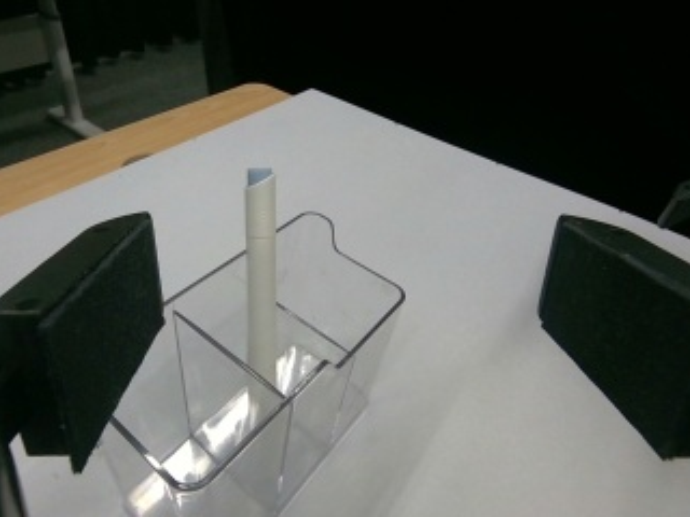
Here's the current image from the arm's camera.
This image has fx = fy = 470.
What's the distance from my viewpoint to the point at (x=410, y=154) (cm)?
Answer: Approx. 49.8 cm
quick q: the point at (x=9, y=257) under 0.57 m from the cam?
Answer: Yes
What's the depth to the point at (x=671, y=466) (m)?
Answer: Approx. 0.267 m
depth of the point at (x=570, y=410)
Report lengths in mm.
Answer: Approx. 285 mm
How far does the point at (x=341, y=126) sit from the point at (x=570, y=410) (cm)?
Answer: Approx. 36.6 cm
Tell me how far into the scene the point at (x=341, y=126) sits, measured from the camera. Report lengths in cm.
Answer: Approx. 52.6 cm
